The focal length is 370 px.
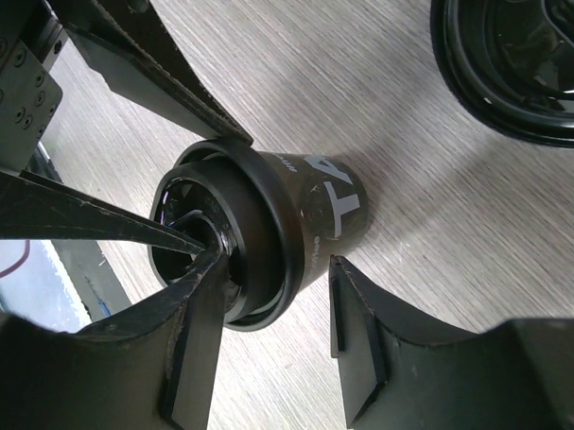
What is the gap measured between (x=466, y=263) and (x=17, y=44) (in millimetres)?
210

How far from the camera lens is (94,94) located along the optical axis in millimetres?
396

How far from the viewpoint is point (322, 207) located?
16.8 cm

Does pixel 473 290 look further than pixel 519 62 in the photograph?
Yes

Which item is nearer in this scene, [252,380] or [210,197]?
[210,197]

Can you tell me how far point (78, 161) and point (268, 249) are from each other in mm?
398

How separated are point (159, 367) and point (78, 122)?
1.449ft

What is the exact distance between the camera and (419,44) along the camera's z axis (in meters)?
0.193

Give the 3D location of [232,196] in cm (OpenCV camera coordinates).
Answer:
(-2.0, -0.7, 13.6)

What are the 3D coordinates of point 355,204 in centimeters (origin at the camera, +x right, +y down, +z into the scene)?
(3.6, -0.6, 19.9)

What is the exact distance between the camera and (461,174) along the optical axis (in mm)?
191

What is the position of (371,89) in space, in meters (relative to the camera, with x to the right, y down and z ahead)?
(0.048, -0.072, 0.213)

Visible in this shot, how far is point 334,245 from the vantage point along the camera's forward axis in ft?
0.588

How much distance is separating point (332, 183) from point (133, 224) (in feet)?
0.310

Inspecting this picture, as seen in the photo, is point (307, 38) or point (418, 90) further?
point (307, 38)

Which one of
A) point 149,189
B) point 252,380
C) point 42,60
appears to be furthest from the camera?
point 149,189

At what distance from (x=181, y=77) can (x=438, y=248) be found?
156mm

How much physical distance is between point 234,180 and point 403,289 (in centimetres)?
13.3

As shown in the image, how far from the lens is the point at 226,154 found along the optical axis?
0.147 meters

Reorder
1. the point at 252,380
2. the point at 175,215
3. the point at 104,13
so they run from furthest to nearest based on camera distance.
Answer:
1. the point at 252,380
2. the point at 175,215
3. the point at 104,13

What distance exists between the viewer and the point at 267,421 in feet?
1.020

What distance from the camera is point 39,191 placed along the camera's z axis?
0.330ft

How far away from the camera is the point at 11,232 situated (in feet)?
0.315
